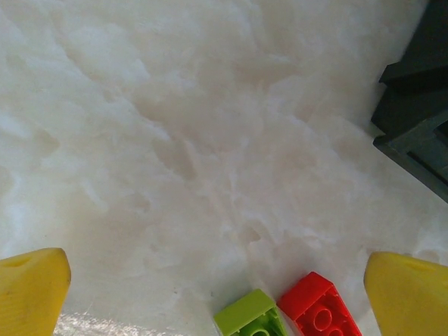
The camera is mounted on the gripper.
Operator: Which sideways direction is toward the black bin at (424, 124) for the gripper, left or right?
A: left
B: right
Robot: B
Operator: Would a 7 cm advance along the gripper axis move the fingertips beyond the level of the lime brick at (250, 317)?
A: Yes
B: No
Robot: A
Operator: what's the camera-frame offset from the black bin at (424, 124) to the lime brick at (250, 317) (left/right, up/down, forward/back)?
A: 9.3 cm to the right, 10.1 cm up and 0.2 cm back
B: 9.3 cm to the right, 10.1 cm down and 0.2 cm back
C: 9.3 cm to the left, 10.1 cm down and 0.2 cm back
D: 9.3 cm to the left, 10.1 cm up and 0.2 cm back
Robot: C
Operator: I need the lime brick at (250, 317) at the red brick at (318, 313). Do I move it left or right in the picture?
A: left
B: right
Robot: B
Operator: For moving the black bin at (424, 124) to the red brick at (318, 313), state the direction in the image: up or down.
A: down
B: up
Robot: A
